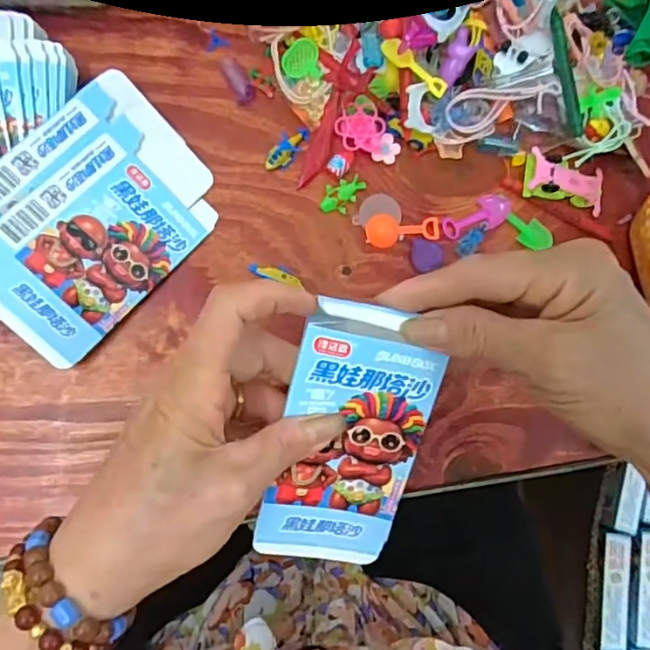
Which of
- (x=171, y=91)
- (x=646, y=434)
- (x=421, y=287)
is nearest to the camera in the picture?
(x=646, y=434)

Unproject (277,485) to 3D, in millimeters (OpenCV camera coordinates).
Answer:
(-22, 75, 275)

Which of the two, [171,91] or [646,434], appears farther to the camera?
[171,91]

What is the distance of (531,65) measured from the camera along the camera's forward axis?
0.373 meters

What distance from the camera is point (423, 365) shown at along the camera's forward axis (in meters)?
0.261

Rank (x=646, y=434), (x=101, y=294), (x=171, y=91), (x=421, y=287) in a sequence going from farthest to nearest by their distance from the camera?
(x=171, y=91) → (x=101, y=294) → (x=421, y=287) → (x=646, y=434)

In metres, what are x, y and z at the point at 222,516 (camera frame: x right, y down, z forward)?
(-0.039, 0.074, 0.226)

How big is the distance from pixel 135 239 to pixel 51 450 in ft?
0.442

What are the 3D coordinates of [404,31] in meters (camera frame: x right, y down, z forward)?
(0.048, -0.179, 0.359)

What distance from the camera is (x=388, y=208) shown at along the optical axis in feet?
1.272

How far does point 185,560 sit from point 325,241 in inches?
8.69

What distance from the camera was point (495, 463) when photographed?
14.87 inches

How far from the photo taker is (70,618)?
20.9 centimetres

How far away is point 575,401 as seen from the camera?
0.217 meters

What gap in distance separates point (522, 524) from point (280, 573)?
0.221 m

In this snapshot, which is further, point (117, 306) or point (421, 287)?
point (117, 306)

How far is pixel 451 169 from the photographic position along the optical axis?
1.306 ft

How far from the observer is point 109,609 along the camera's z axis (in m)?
0.218

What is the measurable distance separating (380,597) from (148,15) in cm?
40.7

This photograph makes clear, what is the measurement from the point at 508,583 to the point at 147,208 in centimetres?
40.4

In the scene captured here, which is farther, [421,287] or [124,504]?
[421,287]

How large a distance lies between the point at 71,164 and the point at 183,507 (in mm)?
221

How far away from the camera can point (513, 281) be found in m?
0.230
